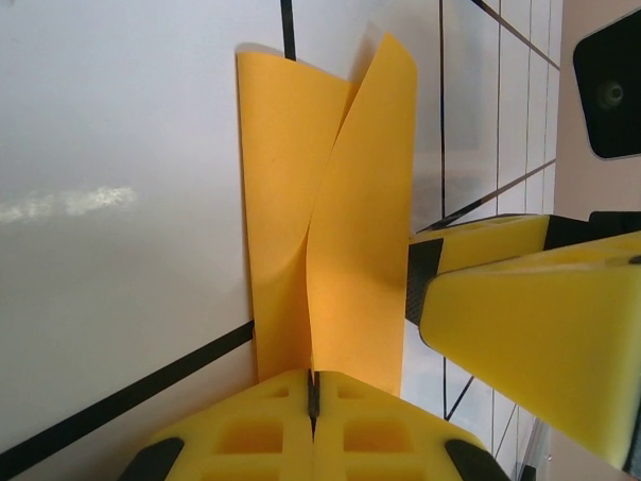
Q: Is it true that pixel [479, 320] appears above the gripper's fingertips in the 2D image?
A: yes
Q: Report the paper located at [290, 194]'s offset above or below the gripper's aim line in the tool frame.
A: 4.0 cm up
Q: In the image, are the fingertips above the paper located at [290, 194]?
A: no
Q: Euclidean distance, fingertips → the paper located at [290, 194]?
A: approx. 4.4 cm
